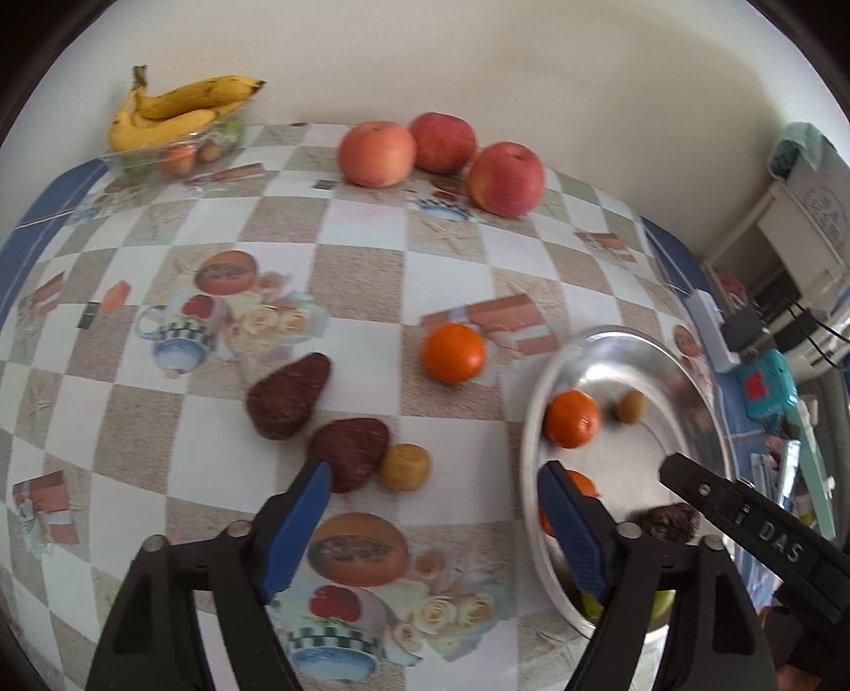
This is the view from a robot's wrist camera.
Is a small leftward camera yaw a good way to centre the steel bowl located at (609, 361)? no
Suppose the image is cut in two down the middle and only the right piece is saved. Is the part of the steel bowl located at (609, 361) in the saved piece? yes
